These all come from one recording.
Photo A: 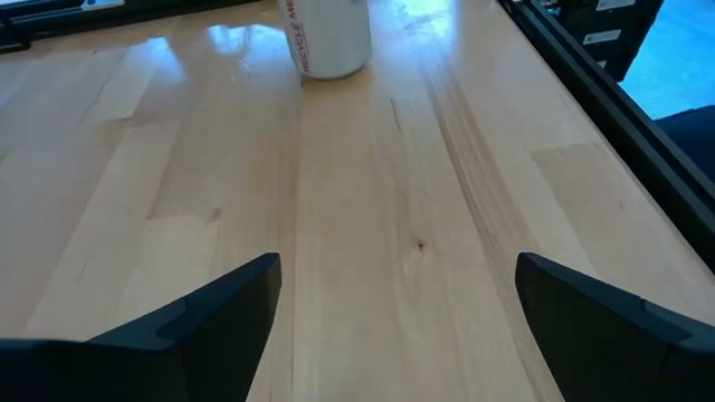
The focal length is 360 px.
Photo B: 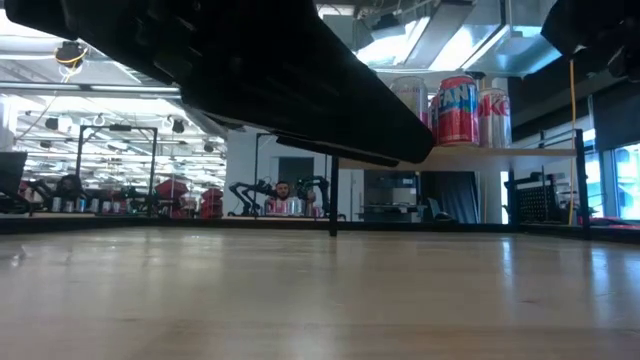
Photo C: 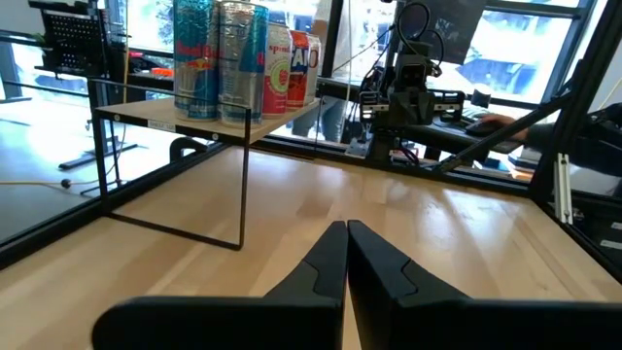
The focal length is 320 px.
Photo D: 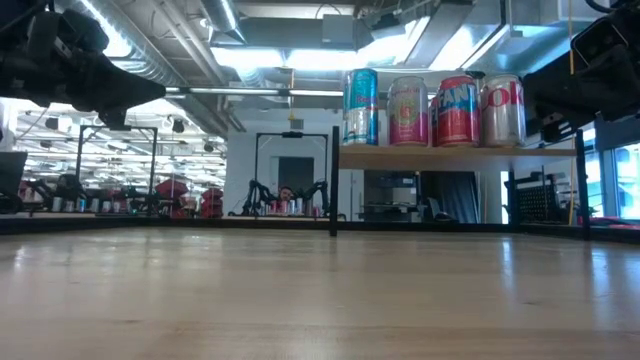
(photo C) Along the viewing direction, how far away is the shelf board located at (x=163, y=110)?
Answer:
Roughly 398 millimetres from the viewpoint.
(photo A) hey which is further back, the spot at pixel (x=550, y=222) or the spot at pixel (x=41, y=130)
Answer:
I'd go with the spot at pixel (x=41, y=130).
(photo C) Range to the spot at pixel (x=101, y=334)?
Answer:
Maybe 36 millimetres.
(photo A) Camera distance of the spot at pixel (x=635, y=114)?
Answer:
Maybe 212 millimetres.
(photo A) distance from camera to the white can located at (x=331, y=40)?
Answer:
Close to 262 millimetres.
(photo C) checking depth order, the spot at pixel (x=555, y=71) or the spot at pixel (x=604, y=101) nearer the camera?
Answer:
That's the spot at pixel (x=604, y=101).
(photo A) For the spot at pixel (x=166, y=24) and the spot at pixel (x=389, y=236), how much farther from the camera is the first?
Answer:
206 millimetres.
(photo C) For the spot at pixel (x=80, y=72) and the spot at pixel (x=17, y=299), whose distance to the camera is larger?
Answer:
My answer is the spot at pixel (x=80, y=72).
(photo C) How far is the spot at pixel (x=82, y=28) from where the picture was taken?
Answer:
It's roughly 2052 millimetres from the lens.
